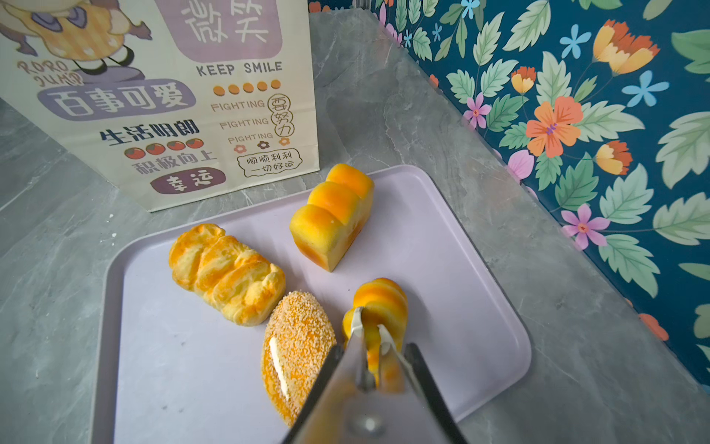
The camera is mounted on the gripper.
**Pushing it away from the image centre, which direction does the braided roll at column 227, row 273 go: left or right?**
Left.

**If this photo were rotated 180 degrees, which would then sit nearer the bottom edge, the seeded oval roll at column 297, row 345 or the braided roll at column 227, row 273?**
The braided roll.

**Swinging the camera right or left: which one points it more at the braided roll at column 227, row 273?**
Left.

